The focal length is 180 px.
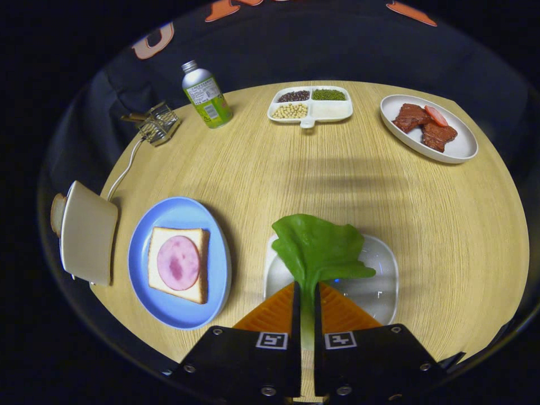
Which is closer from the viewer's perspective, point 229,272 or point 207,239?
point 229,272

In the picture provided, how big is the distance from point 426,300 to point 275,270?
18.5cm

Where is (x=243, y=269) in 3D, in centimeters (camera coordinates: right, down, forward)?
(-3.5, 9.1, 21.0)

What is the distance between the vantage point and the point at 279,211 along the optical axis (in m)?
0.234

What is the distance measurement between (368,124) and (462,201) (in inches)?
8.45

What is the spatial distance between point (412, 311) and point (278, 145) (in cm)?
32.8

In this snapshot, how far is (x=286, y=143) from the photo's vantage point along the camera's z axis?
11.25 inches

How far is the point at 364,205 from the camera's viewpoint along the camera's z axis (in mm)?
203

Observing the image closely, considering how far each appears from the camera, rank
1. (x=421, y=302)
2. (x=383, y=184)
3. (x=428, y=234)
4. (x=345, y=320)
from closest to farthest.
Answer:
1. (x=345, y=320)
2. (x=421, y=302)
3. (x=428, y=234)
4. (x=383, y=184)

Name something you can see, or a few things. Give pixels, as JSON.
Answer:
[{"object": "clear tray", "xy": [384, 275]}, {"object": "slice", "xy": [57, 214]}]

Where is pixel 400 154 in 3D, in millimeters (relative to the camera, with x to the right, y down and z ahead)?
(189, -87, 217)

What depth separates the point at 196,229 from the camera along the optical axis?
226mm

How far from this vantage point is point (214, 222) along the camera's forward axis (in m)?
0.208

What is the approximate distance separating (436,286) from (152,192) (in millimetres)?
512

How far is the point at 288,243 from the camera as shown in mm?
154

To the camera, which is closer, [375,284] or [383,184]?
[375,284]

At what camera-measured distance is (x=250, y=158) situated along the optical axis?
0.959 ft

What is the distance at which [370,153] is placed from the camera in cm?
23.3
